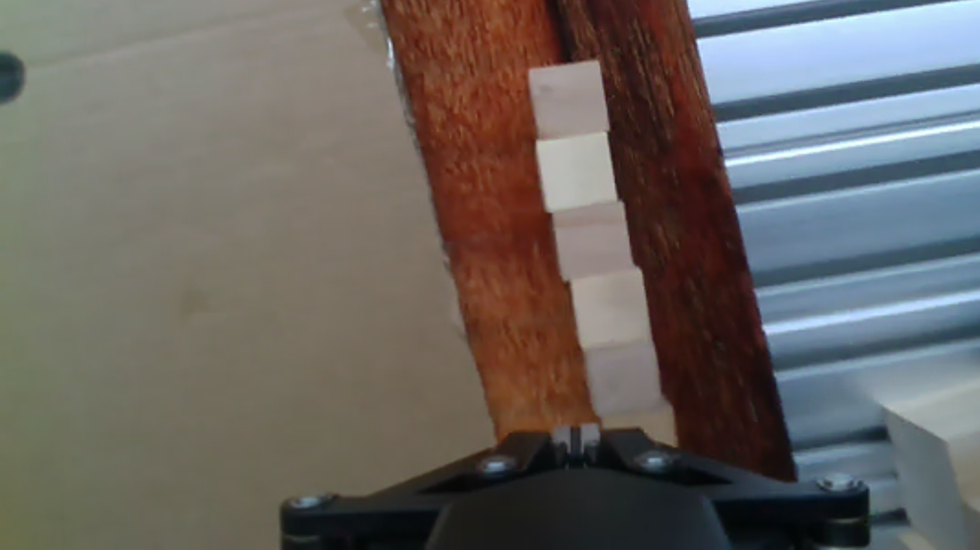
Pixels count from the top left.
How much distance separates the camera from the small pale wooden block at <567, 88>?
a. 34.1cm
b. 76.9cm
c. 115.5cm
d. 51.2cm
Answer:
a
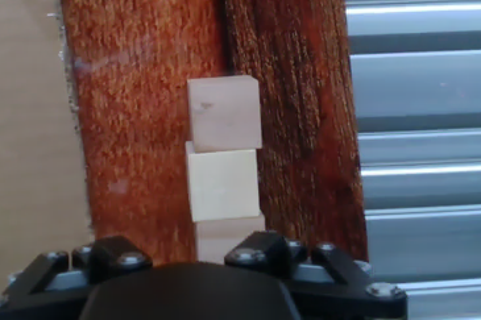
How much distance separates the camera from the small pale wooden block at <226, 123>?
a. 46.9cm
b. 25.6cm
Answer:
b
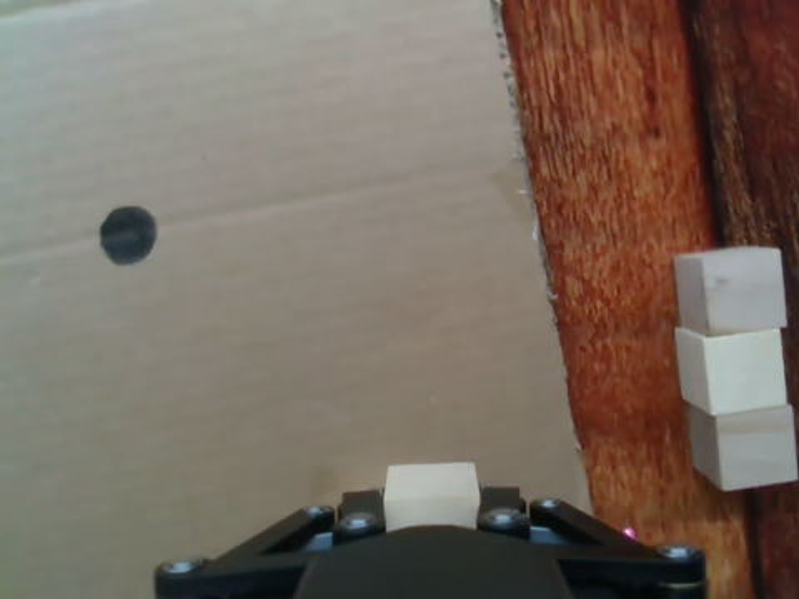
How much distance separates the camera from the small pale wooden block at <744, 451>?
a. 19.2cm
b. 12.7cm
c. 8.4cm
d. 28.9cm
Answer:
d
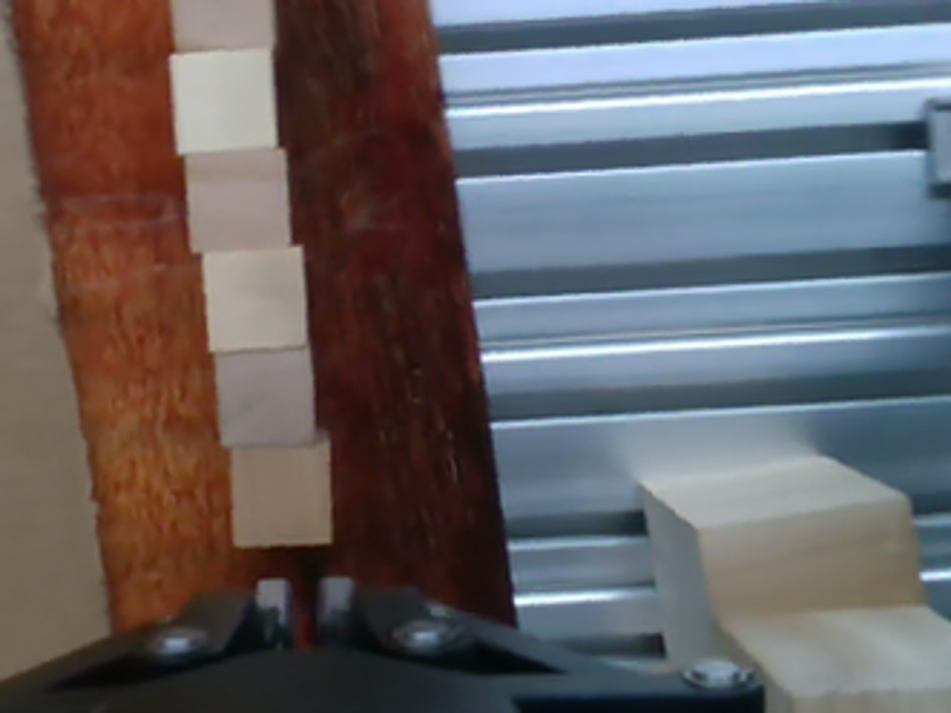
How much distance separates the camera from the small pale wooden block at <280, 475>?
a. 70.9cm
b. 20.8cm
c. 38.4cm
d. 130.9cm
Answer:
c
